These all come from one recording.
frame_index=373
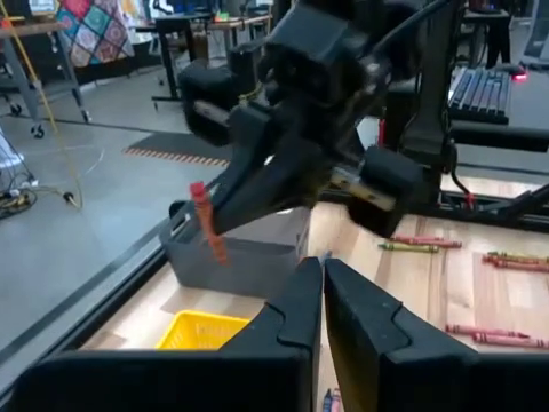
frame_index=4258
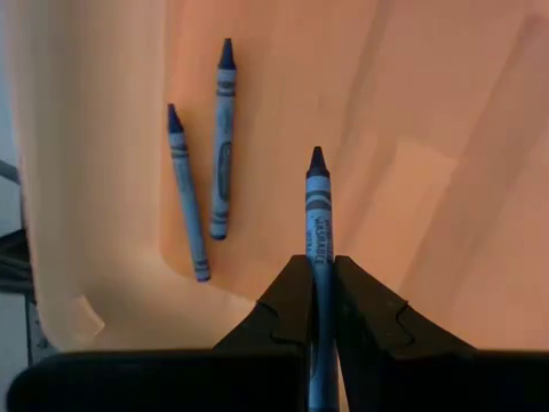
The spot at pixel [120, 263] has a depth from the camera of 20 centimetres.
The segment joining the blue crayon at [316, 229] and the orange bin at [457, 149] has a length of 8 centimetres.
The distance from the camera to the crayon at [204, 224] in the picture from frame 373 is 22 centimetres.
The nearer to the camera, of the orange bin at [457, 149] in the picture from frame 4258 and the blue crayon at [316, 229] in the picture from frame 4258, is the blue crayon.
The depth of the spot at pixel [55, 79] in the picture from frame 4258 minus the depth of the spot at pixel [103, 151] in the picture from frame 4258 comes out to -3 centimetres.
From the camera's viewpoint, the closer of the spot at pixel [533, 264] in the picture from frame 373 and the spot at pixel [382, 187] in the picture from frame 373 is the spot at pixel [382, 187] in the picture from frame 373.
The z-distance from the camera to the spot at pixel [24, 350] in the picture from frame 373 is 153 centimetres.
